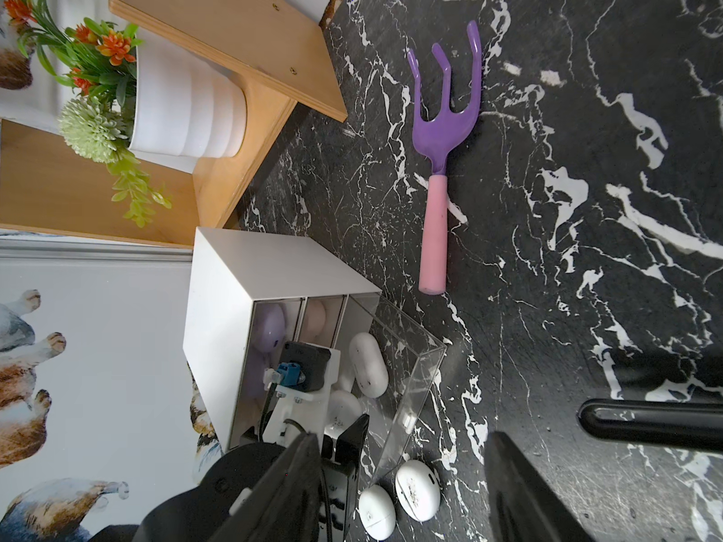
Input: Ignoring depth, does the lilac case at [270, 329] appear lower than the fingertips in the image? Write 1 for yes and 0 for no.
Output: 0
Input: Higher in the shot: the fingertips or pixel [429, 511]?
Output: the fingertips
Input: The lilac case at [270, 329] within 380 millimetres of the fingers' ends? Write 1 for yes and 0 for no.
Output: 1
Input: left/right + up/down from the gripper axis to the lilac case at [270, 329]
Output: 125 millimetres to the left, 81 millimetres down
